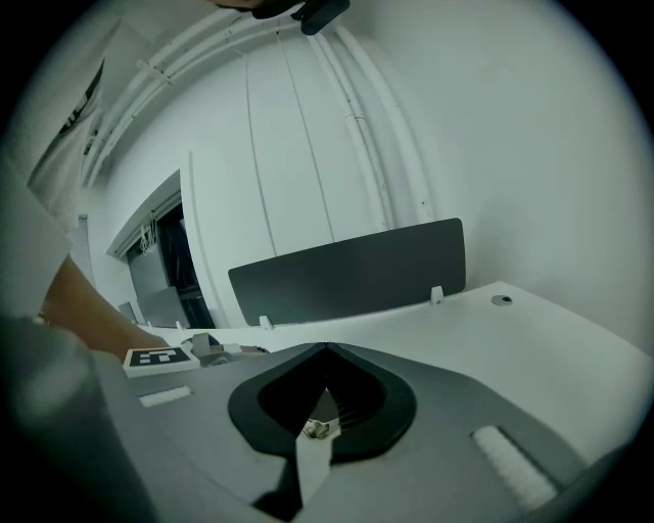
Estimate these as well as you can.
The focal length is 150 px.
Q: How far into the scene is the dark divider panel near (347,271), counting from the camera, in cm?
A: 46.6cm
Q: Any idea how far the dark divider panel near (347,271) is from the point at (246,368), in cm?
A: 41.7cm
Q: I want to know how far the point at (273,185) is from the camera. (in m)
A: 0.705m
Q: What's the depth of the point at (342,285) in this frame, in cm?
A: 47.7cm
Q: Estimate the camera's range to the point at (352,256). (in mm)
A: 456mm
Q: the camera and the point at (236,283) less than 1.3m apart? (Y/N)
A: Y
